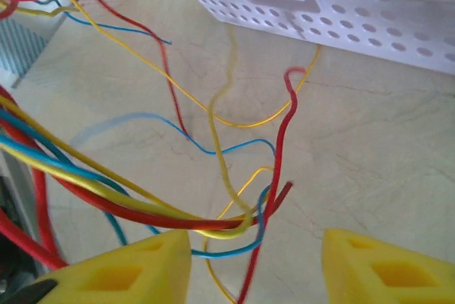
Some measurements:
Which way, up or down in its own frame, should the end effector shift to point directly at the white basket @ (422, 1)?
It's up in the gripper's frame.
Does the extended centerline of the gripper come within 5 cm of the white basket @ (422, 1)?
no
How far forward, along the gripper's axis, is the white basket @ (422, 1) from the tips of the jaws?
Around 6.3 cm forward.
